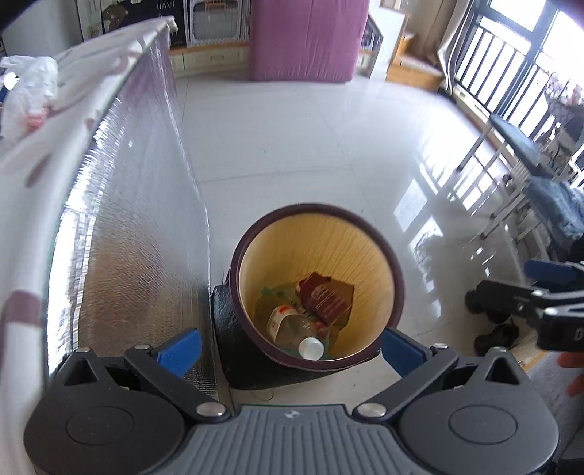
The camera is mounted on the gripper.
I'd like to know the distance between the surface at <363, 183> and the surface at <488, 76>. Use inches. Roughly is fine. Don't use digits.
seventy-five inches
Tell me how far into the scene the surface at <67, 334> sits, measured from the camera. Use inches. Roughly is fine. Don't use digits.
three inches
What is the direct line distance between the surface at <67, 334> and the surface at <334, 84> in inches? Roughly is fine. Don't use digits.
eighty inches
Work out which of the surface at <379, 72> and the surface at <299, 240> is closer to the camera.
the surface at <299, 240>
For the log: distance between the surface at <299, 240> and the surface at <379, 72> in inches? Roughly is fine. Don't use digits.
eighty-two inches
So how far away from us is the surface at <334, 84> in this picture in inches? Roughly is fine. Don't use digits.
sixty-three inches
